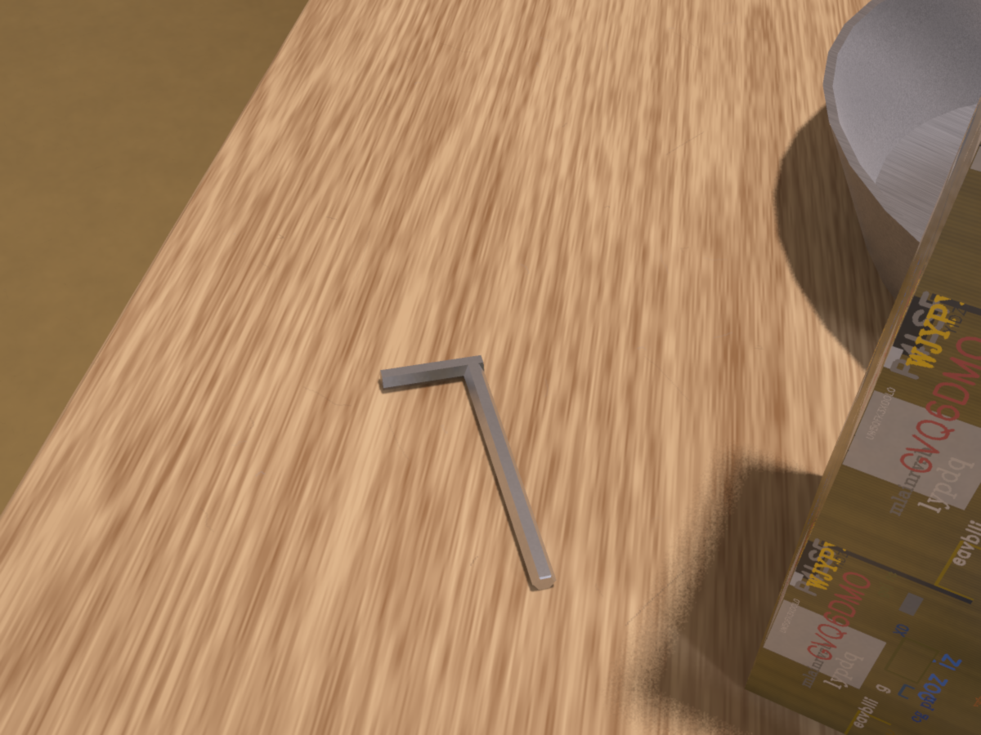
When you look at this picture and think about how far things are from the camera, which would you say is nearer, the spot at pixel (494,449) or the spot at pixel (931,597)? -> the spot at pixel (931,597)
Depth order question: does the hex key near (495,449) come after the spot at pixel (55,291) going away from the camera? -> no
Find the distance between the spot at pixel (494,449) and the spot at pixel (862,665). -> 0.10 m
Estimate how far from the lens the spot at pixel (913,206) is. -> 0.36 m
Depth reading at the spot at pixel (372,415)? -> 0.29 m
